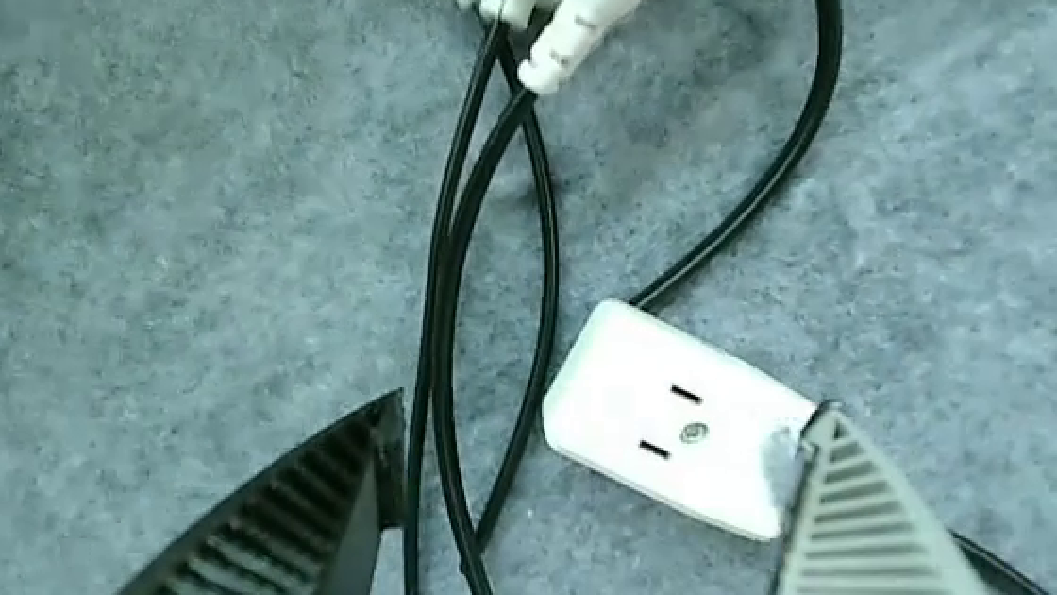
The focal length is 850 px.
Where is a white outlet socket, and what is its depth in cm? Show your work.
Pixel: (665, 418)
Endpoints: (647, 495), (719, 349)
Apparent span = sqrt((719 - 647)**2 + (495 - 349)**2) = 163 px
True span ~ 3.0 cm
Distance = focal length * true span / apparent span = 850 * 3.0 / 163 = 15.6 cm
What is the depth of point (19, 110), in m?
0.21
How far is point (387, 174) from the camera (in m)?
0.19
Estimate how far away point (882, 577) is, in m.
0.09
